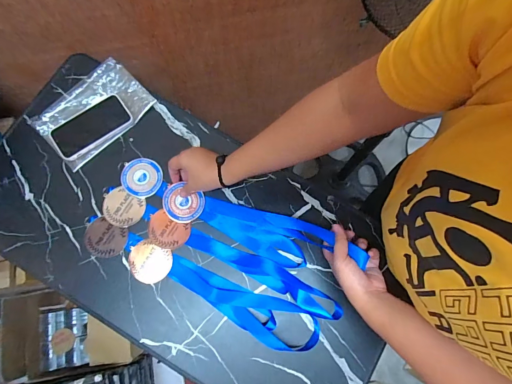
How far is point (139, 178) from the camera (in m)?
0.595
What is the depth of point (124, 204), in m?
0.582
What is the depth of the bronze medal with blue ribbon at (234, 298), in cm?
55.1
